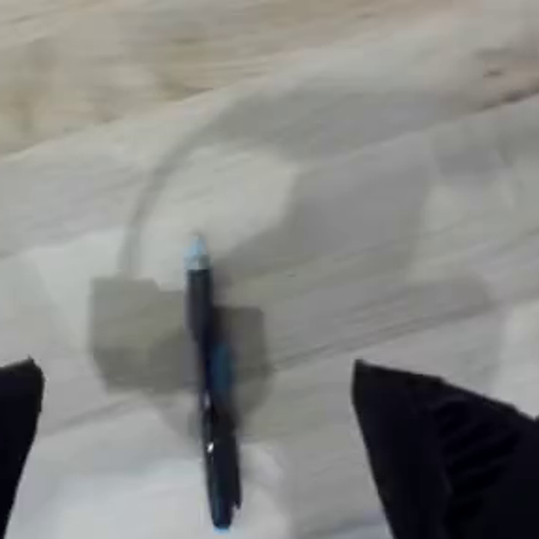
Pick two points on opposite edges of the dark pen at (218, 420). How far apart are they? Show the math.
Actual size ≈ 14.1 cm
Edge pixels: (197, 236), (230, 522)
Size in pixels = √((230 − 197)² + (522 − 236)²) = 288 px
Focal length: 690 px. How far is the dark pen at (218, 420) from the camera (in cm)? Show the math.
Distance = focal length × actual size / size in pixels = 690 × 14.1 / 288 = 33.8 cm
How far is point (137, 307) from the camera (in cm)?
33.2
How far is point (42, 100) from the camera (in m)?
0.322
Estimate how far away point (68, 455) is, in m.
0.345
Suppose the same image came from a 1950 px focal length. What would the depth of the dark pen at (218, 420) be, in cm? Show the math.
Distance = focal length × actual size / size in pixels = 1950 × 14.1 / 288 = 95.5 cm
